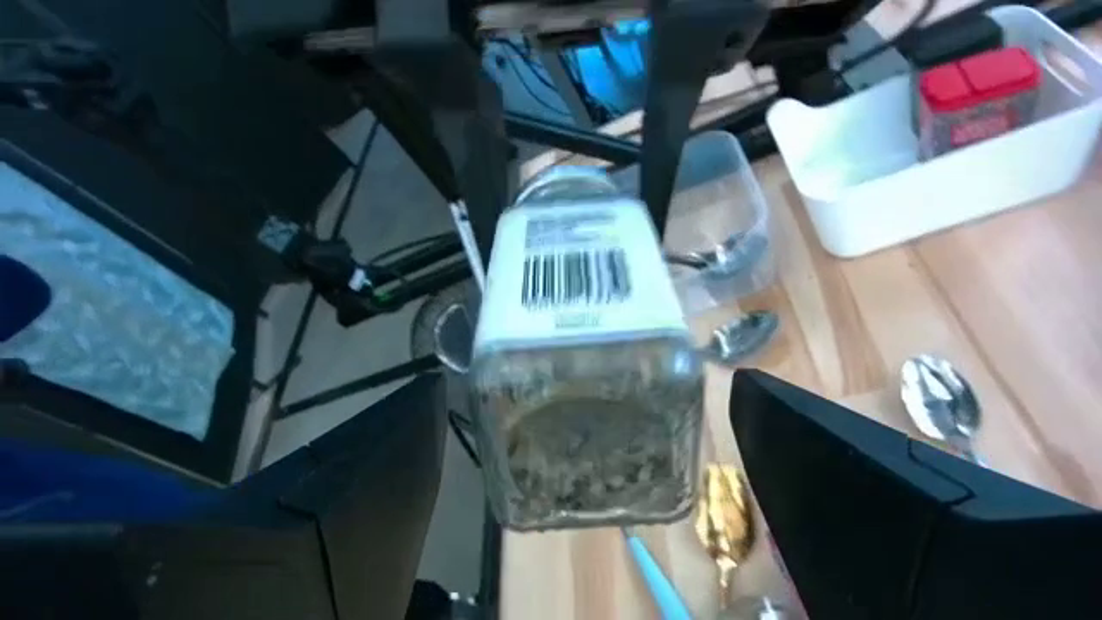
Find the depth of the jar at pixel (588, 372). Measure in centimeters.
10.1 centimetres.

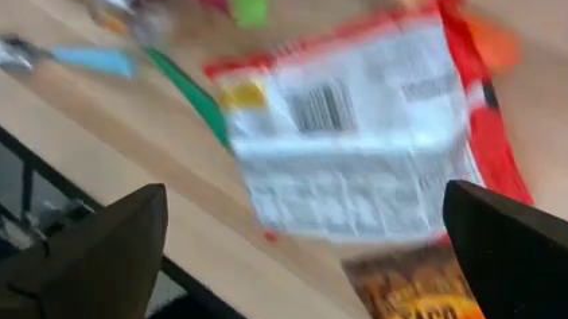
Find the depth of the red-and-white Maruchan ramen packet at pixel (362, 115). Measure in centimeters.
18.8 centimetres.

